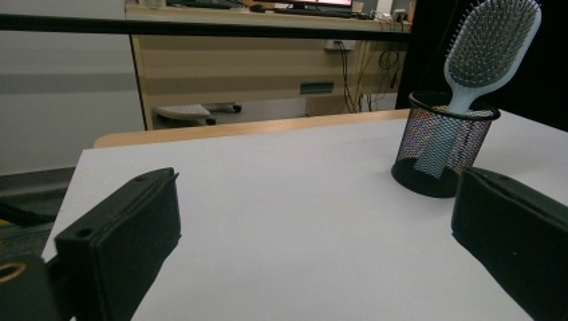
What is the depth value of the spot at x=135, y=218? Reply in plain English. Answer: Relative to the camera, the spot at x=135, y=218 sits at a depth of 6.8 cm.
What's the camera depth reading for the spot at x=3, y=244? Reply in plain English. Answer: Measured from the camera, the spot at x=3, y=244 is 101.3 cm away.
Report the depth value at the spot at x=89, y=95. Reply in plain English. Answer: The camera sees the spot at x=89, y=95 at a depth of 119.1 cm.
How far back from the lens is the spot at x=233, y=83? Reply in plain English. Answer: The camera sees the spot at x=233, y=83 at a depth of 146.5 cm.
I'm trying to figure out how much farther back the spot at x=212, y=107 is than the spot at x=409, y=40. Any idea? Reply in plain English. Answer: The spot at x=212, y=107 is farther from the camera than the spot at x=409, y=40 by 80.9 cm.
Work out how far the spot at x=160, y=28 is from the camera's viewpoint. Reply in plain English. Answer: The distance from the camera to the spot at x=160, y=28 is 94.4 cm.
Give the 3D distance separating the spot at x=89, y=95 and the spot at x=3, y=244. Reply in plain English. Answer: distance from the spot at x=89, y=95 to the spot at x=3, y=244 is roughly 61.5 cm
